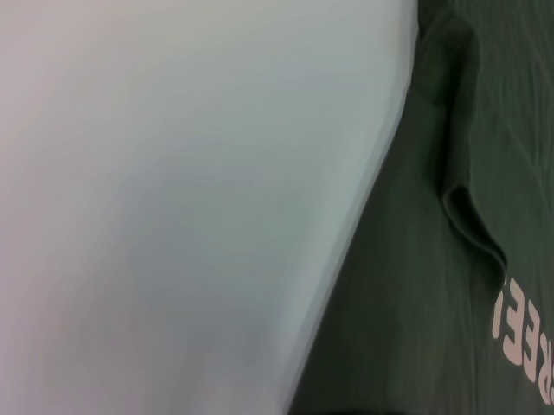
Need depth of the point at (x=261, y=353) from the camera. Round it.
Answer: Approximately 16 cm
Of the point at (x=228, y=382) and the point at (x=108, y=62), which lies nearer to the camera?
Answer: The point at (x=108, y=62)
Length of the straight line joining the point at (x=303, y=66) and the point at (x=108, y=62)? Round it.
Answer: Approximately 8 cm
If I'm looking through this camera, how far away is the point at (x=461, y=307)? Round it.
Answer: Approximately 27 cm
